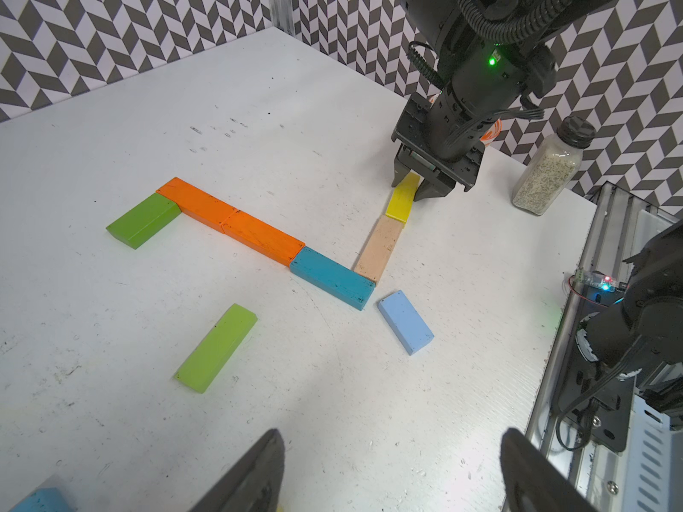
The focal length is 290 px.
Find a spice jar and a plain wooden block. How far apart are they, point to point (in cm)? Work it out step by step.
Spice jar: at (556, 162), depth ≈ 35.2 cm
Plain wooden block: at (376, 253), depth ≈ 33.5 cm
Difference in the image plane ≈ 24.3 cm
Depth difference = 35.2 - 33.5 = 1.7 cm
Total distance = sqrt(difference in the image plane^2 + depth difference^2) = sqrt(24.3^2 + 1.7^2) = 24.4 cm
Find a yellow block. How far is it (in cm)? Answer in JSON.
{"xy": [399, 208], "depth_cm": 37.4}
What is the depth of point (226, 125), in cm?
41.9
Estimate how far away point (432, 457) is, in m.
0.25
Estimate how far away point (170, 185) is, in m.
0.33
